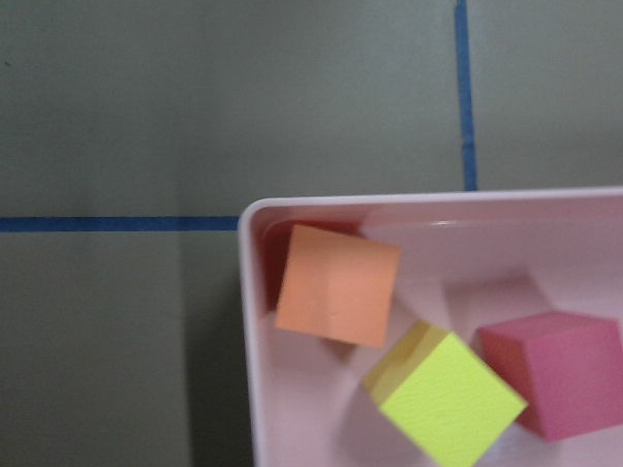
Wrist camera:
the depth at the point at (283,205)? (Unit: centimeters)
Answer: around 23.8 centimeters
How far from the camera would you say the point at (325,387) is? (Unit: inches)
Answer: around 12.9 inches
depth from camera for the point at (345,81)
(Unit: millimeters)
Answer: around 346 millimeters
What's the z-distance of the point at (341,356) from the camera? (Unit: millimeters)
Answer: around 331 millimeters
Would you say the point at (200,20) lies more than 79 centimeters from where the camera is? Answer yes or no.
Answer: no
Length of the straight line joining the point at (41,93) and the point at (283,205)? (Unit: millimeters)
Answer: around 212 millimeters
